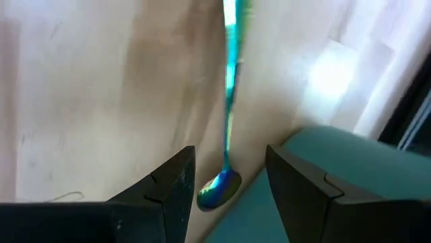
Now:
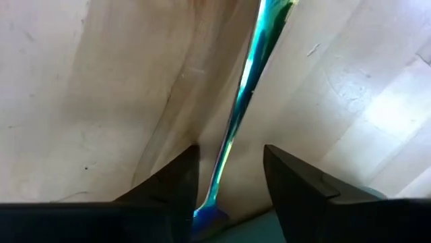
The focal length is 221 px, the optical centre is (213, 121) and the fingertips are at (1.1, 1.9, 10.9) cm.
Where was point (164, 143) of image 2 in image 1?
[187, 126]
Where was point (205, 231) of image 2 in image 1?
[225, 194]
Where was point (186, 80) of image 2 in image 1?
[192, 87]
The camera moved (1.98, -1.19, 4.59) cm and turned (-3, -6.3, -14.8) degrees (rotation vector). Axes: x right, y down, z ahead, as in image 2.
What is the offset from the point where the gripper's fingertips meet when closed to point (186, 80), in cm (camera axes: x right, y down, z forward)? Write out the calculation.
Same point in image 1: (192, 87)
Lens distortion: small
Without the rotation = (192, 87) rotated by (3, 6.3, 14.8) degrees = (227, 74)
Disparity in x = 227 - 186 = 41 px
Pixels from centre = 227 - 213 = 14 px
Depth = (focal length * move right - pixels from centre * move ahead) / disparity = (221 * 1.98 - 14 * 4.59) / 41 = (437.58 - 64.26) / 41 = 373.32 / 41 = 9.1 cm
Right of the camera = (x - centre x) * depth / focal length = (186 - 213) * 9.1 / 221 = -1.1 cm
Down from the camera = (y - centre y) * depth / focal length = (80 - 121) * 9.1 / 221 = -1.7 cm
From the fingertips = (right, down, depth) - fingertips = (-1.1, -1.7, 9.1) - (1.1, 1.9, 10.9) = (-2.2, -3.6, -1.8) cm
Between the fingers? no
